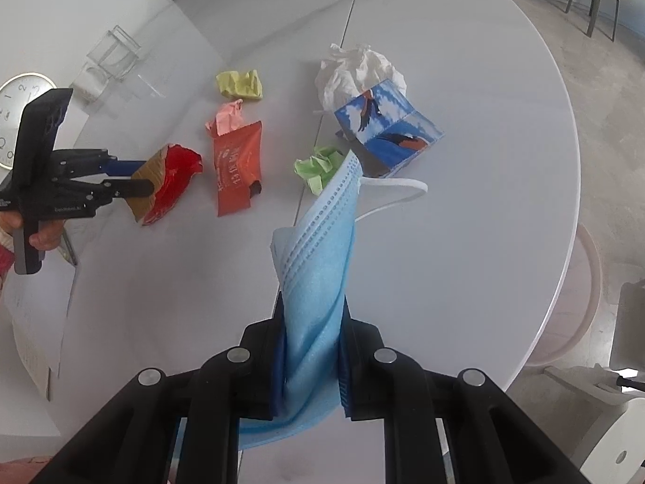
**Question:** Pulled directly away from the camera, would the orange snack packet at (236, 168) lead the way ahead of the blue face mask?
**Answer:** yes

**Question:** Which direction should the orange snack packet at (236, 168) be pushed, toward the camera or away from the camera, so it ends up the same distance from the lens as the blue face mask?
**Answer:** toward the camera

